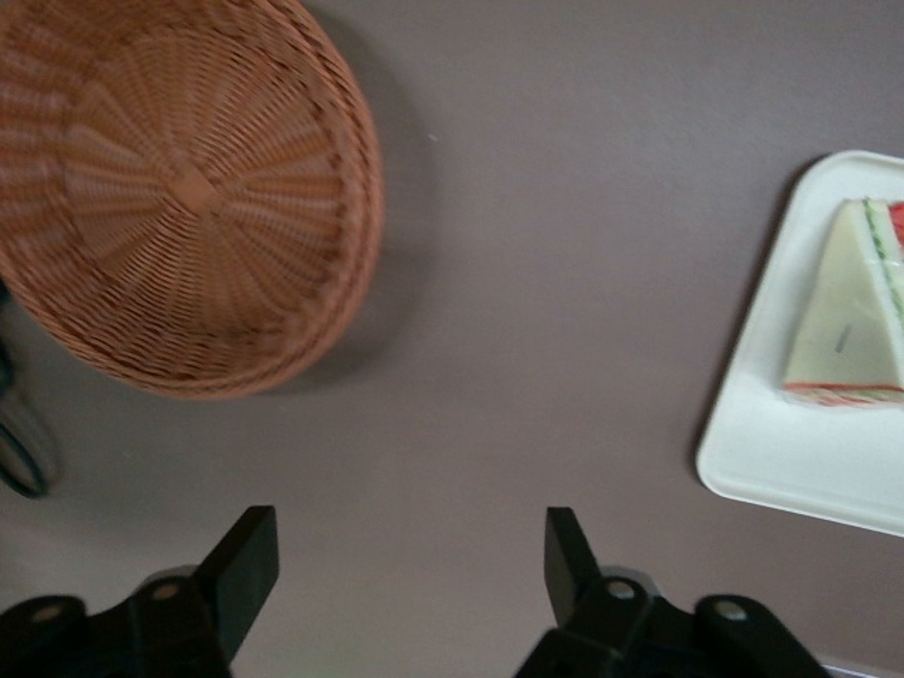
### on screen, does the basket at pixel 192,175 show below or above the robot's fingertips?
above

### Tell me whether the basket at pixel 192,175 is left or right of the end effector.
left

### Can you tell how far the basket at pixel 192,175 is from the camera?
40 centimetres

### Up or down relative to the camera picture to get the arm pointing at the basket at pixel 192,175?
up

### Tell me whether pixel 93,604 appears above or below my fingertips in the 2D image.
below

